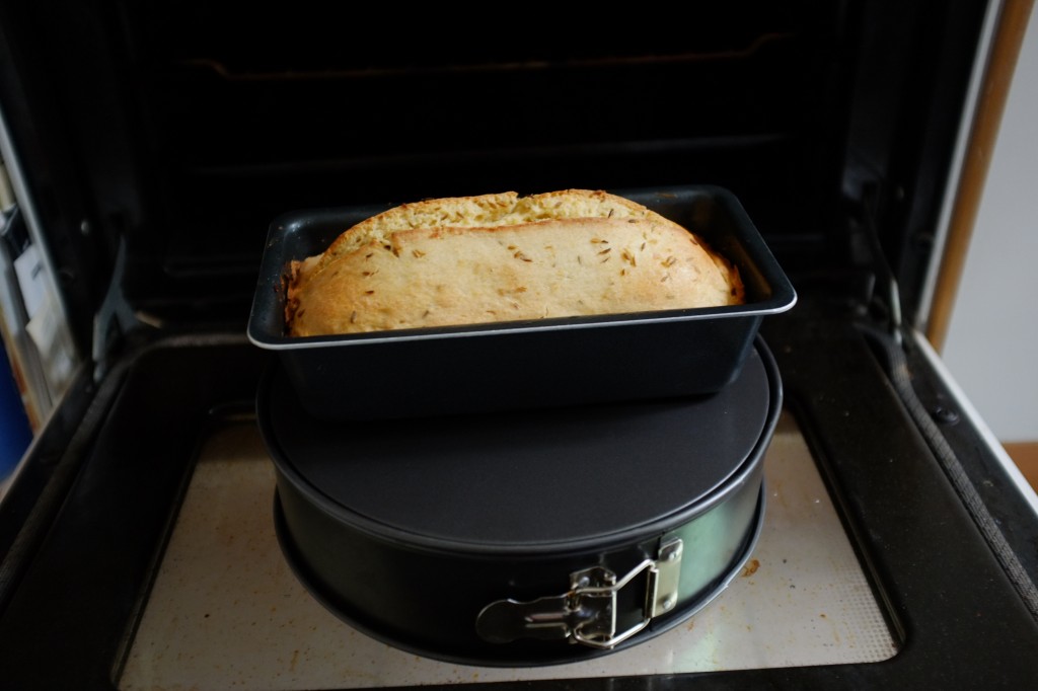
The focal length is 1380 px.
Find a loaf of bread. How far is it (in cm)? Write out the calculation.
Position in the image: (504, 264)
Edge pixels: (289, 277), (725, 258)
Size in the image = sqrt((725 - 289)^2 + (277 - 258)^2) = 436 px
Physical size ≈ 21.6 cm
Distance from the camera = focal length * physical size / size in the image = 1380 * 21.6 / 436 = 68.4 cm
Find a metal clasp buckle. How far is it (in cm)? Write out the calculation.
Position in the image: (588, 605)
Edge pixels: (479, 636), (679, 578)
Size in the image = sqrt((679 - 479)^2 + (636 - 578)^2) = 208 px
Physical size ≈ 9.9 cm
Distance from the camera = focal length * physical size / size in the image = 1380 * 9.9 / 208 = 65.7 cm
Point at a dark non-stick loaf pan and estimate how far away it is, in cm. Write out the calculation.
Position in the image: (526, 342)
Edge pixels: (261, 347), (792, 305)
Size in the image = sqrt((792 - 261)^2 + (347 - 305)^2) = 533 px
Physical size ≈ 26.0 cm
Distance from the camera = focal length * physical size / size in the image = 1380 * 26.0 / 533 = 67.3 cm
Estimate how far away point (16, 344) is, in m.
0.816
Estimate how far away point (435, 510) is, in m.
0.660
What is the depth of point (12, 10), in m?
0.771
